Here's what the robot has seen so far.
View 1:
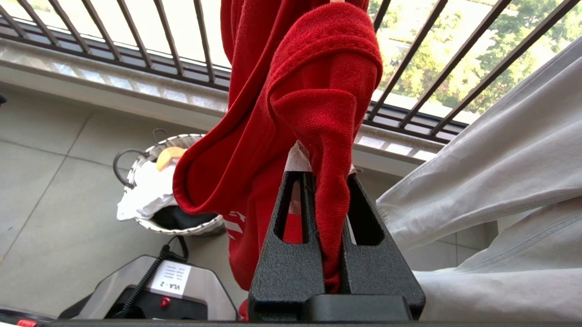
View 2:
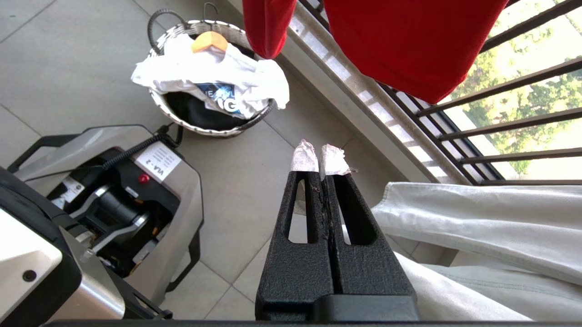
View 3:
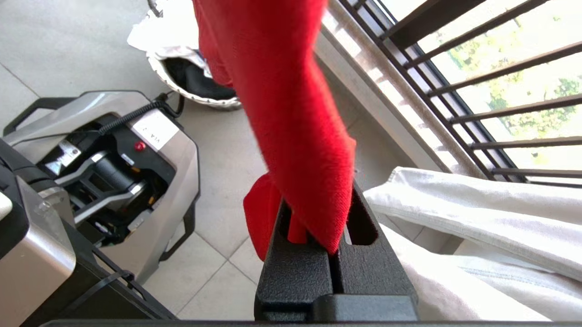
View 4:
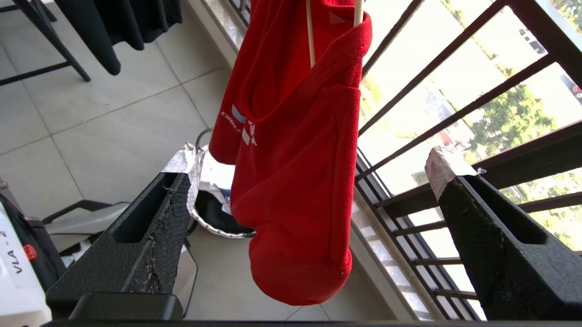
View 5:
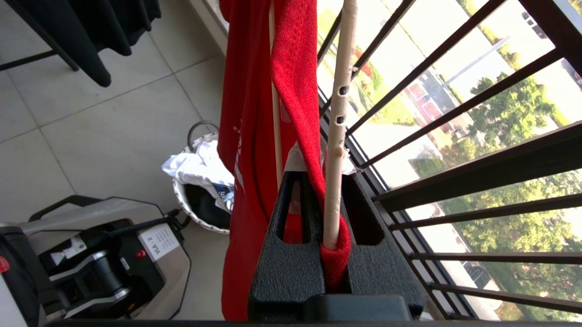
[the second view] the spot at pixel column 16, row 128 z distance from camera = 42 inches
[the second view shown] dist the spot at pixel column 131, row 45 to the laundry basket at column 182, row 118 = 20 inches
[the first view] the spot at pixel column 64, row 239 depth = 47 inches
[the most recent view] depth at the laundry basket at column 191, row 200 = 40 inches
